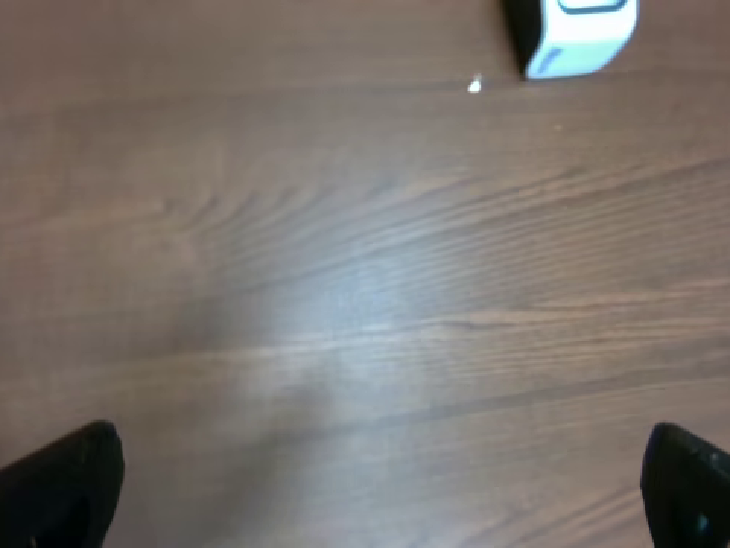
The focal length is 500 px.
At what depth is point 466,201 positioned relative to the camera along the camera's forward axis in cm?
43.3

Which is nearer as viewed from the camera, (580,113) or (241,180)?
(241,180)

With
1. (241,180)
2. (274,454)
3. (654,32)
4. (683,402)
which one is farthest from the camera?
(654,32)

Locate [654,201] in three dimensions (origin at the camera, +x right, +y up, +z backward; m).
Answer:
(0.278, 0.069, -0.465)

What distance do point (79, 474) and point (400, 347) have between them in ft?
1.086

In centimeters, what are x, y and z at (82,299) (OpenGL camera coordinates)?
(-21.0, -1.9, -37.0)

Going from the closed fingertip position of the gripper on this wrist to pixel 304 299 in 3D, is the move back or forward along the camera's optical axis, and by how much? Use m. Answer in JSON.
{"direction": "forward", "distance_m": 0.301}

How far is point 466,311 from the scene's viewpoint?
1.367 feet

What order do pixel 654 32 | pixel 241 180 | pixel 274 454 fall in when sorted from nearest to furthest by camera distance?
1. pixel 274 454
2. pixel 241 180
3. pixel 654 32

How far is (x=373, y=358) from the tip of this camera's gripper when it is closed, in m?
0.304

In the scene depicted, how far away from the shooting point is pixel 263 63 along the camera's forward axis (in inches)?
16.66

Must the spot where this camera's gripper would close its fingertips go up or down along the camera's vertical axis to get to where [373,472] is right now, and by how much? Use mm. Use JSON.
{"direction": "down", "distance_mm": 121}

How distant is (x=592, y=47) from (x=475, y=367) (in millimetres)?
296

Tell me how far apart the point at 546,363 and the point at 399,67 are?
0.956ft

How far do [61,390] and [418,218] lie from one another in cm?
30.3

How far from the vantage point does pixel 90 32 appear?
1.324 ft

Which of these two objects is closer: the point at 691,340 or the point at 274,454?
the point at 274,454

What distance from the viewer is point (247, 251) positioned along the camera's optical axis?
15.56 inches

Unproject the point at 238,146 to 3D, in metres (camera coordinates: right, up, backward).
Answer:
(-0.104, 0.104, -0.408)

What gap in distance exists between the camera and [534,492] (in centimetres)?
40.1

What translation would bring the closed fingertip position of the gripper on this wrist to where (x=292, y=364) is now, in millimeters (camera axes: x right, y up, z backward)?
(-57, -37, -292)

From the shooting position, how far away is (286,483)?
37.2 cm

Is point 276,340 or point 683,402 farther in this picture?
point 683,402

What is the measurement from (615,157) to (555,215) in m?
0.090

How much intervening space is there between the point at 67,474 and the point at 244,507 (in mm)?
322

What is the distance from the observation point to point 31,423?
0.351m

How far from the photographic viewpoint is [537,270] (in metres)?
0.433
